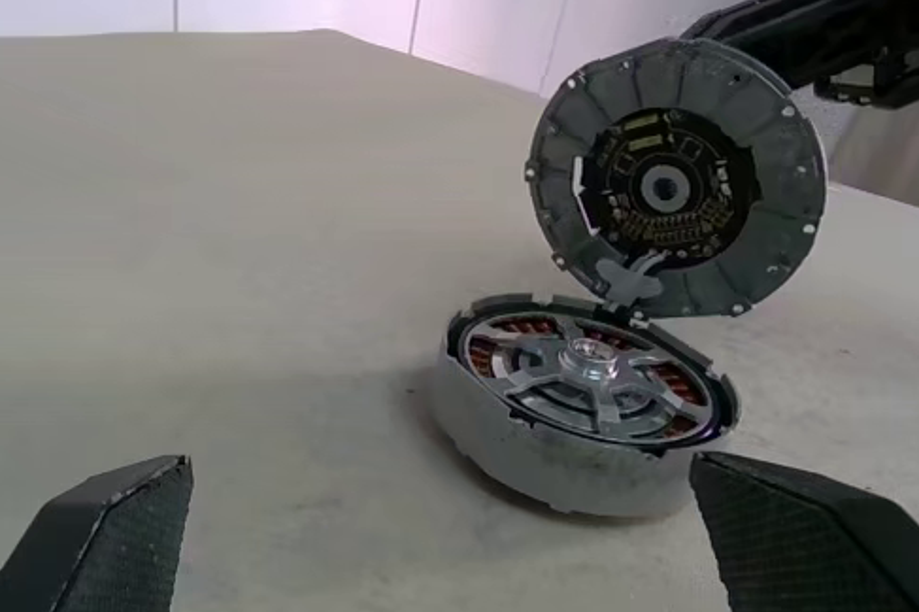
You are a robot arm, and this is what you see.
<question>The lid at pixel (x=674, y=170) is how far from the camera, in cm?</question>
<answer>22</answer>
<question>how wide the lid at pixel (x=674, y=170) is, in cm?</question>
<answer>8</answer>
